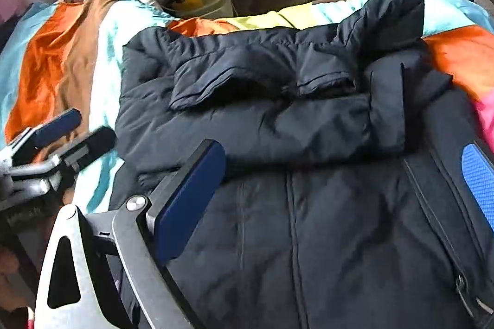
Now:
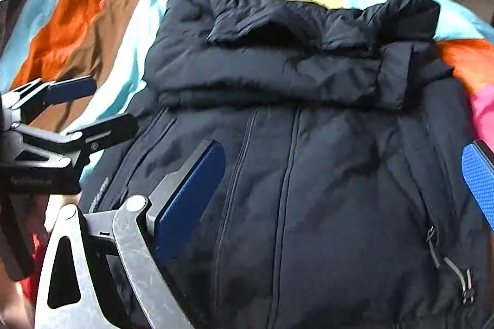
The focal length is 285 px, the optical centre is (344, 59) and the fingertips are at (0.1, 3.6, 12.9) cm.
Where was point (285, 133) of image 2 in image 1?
[281, 204]
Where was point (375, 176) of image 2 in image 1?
[391, 239]
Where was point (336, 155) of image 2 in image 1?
[342, 228]
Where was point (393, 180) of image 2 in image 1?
[410, 237]
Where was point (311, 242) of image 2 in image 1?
[338, 326]
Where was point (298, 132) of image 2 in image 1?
[294, 202]
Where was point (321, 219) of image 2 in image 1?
[343, 305]
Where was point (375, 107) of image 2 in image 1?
[374, 156]
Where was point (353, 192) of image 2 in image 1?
[370, 265]
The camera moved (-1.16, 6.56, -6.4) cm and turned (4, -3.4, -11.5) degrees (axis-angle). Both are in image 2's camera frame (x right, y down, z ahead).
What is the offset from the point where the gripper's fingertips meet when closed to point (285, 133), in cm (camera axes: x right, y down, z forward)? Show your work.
In image 1: (281, 204)
Lens distortion: too large to triangulate
Estimated depth ≈ 31.3 cm
Right of the camera ≈ -6.6 cm
Down from the camera ≈ 8.4 cm
From the fingertips = (right, down, depth) - fingertips = (-6.6, 8.4, 31.3) - (0.1, 3.6, 12.9) = (-6.7, 4.8, 18.4) cm
Is that point where the fingertips would close? no
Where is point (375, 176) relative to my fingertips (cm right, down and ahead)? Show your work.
In image 1: (391, 239)
Lens distortion: too large to triangulate
Estimated depth ≈ 26.4 cm
Right of the camera ≈ 3.1 cm
Down from the camera ≈ 11.6 cm
From the fingertips = (right, down, depth) - fingertips = (3.1, 11.6, 26.4) - (0.1, 3.6, 12.9) = (3.0, 8.0, 13.5) cm
Is that point where the fingertips would close? no
